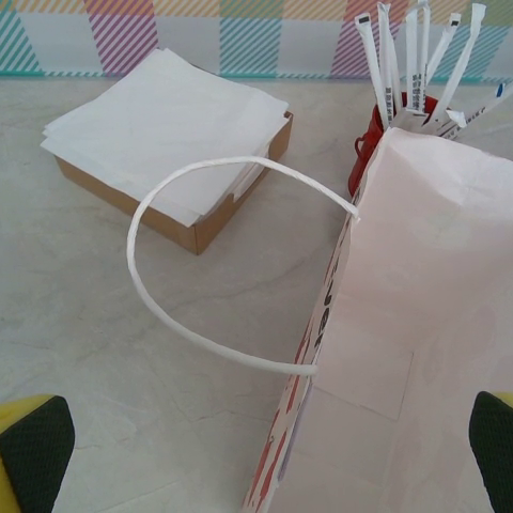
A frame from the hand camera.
The lateral move that lines the hand up with the paper bag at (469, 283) is 5.8 inches to the right.
The lateral move that lines the hand up with the red cup is 4.3 inches to the right.
The range from the camera to the paper bag is 12.0 inches.
The axial distance from the jaws to the red cup is 16.6 inches.
